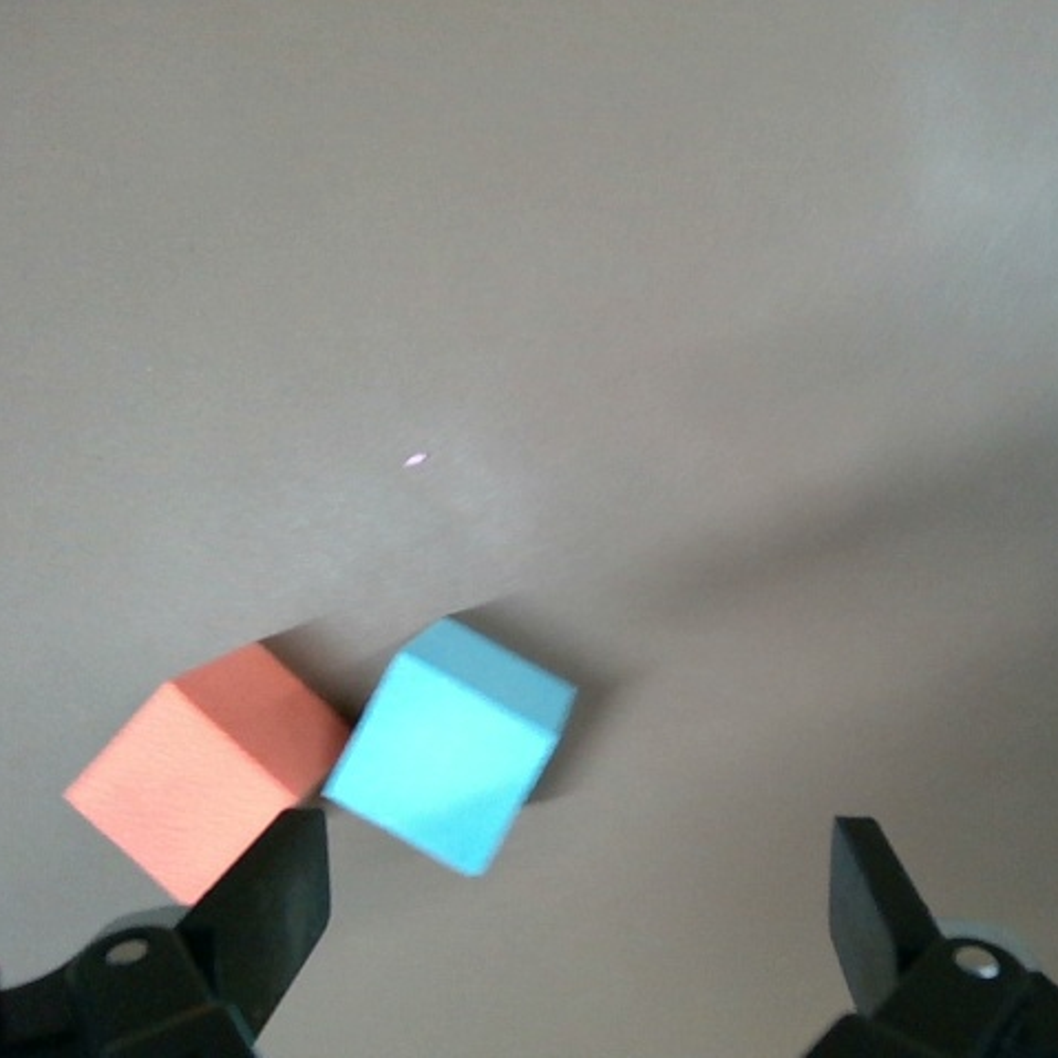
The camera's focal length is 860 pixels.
From the camera's view, does putting your hand on the left side of the light blue block at column 453, row 743 and pushing move the light blue block at column 453, row 743 toward the pink block at column 233, row 743?
A: yes
B: no
B
Suppose I rotate this shot 90° clockwise to make it portrait. Will the pink block at column 233, row 743 sit higher or lower in the frame than the light blue block at column 453, row 743?
A: higher
B: lower
A
